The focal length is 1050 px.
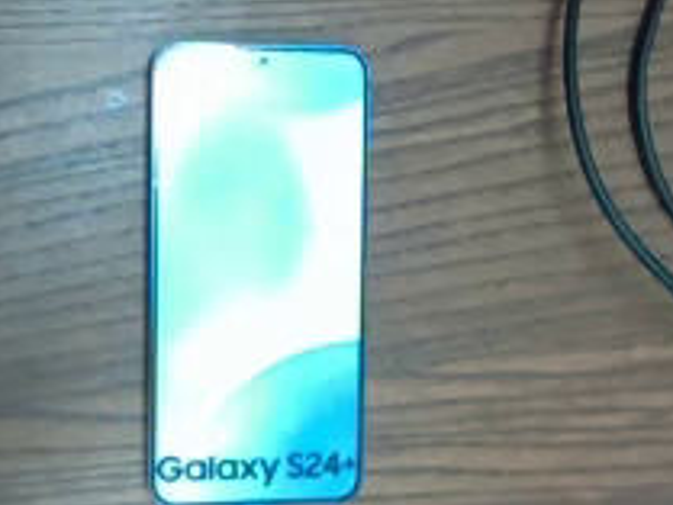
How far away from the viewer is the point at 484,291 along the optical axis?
1.313ft

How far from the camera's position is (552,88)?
0.405 metres

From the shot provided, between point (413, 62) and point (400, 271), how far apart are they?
0.074 m

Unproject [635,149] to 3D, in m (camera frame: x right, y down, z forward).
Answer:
(0.107, -0.038, 0.417)

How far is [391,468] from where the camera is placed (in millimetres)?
392

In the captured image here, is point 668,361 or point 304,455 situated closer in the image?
point 304,455

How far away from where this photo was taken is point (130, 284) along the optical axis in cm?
35.5

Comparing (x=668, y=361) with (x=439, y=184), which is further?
(x=668, y=361)

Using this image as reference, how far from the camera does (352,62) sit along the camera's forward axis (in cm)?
36.8

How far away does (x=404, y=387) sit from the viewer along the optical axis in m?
0.392

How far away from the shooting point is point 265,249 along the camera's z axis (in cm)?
36.2

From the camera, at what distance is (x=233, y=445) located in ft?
1.188

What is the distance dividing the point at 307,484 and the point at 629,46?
0.651ft

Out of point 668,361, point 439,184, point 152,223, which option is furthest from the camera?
point 668,361

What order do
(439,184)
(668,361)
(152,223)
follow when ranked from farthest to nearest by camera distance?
(668,361)
(439,184)
(152,223)

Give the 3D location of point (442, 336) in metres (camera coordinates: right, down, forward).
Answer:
(0.036, 0.030, 0.395)

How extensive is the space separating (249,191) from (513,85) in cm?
10.8

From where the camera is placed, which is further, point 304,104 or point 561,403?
point 561,403

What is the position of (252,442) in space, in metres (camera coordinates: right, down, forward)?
(-0.030, 0.065, 0.364)

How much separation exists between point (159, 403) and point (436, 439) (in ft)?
0.345

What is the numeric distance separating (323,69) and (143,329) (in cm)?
10.8

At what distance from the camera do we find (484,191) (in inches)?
15.67

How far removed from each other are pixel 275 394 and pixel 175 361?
37 mm
